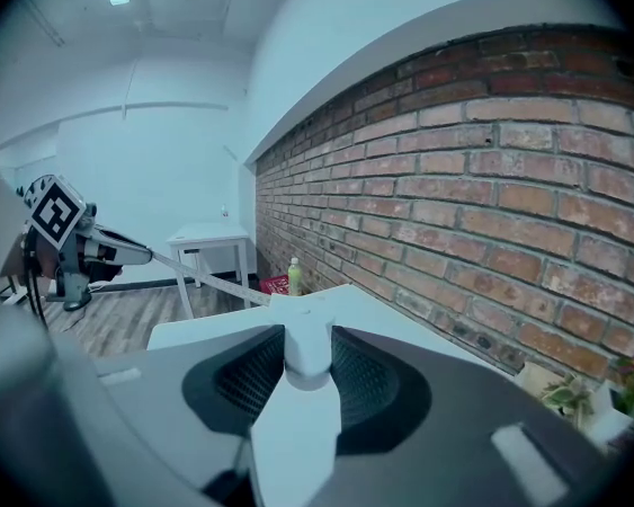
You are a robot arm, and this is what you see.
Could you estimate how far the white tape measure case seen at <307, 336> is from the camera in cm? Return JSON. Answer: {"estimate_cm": 10.7}
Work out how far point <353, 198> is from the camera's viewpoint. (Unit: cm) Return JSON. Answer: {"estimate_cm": 55.7}
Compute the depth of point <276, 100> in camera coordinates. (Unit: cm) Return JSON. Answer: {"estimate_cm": 69.7}
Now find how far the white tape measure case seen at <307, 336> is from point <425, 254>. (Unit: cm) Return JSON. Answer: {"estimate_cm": 38.1}
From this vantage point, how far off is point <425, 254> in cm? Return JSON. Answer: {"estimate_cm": 37.5}
